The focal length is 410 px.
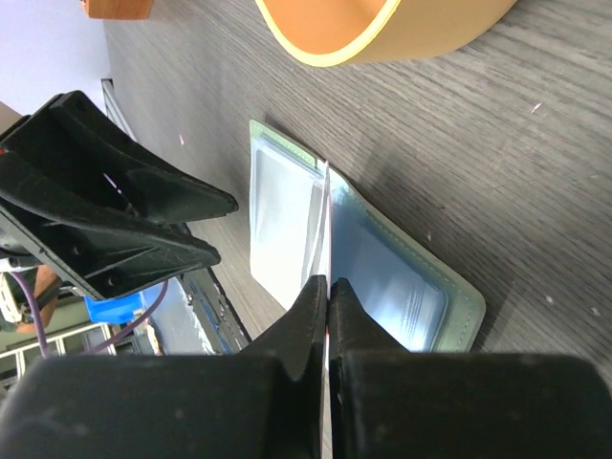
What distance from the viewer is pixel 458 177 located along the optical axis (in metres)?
0.124

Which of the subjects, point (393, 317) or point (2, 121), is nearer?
point (393, 317)

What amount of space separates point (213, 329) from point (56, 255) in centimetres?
22.9

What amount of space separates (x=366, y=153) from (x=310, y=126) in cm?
4.2

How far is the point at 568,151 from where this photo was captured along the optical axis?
94 millimetres

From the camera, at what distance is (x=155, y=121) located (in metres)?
0.461

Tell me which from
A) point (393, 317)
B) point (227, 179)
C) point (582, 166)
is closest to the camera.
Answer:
point (582, 166)

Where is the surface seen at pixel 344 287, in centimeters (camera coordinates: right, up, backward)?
(1.2, -1.8, -12.8)

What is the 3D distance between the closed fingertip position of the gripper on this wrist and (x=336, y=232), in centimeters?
3.5

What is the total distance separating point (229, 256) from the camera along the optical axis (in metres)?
0.347

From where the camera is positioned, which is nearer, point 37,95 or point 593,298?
point 593,298

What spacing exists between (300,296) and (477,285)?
5.6 centimetres

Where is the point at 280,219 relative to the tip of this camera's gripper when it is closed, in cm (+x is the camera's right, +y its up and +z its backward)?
(-2.1, 2.5, -7.1)

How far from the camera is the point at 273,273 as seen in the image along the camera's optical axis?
0.246 m

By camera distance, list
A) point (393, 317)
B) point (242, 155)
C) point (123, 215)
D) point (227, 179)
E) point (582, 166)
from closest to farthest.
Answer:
point (582, 166) → point (393, 317) → point (123, 215) → point (242, 155) → point (227, 179)

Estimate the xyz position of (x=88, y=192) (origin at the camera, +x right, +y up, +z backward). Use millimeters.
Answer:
(-136, 23, -269)

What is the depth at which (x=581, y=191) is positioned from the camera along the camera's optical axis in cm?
9.3

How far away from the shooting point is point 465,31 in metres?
0.094

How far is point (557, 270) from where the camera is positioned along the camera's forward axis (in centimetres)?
10.3

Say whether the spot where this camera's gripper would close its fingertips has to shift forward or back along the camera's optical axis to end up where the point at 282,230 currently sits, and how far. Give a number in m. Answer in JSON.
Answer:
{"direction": "forward", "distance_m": 0.073}

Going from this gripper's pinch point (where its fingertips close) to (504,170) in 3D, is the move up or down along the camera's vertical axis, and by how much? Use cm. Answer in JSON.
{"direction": "up", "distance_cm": 3.6}

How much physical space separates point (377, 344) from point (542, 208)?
5.9 cm

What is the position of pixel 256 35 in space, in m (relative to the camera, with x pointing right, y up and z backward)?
(-0.025, 0.099, -0.215)

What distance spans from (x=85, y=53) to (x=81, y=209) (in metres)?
0.559

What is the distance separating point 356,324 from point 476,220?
5.4 cm

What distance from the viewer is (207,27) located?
0.884 feet

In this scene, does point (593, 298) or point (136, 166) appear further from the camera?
point (136, 166)
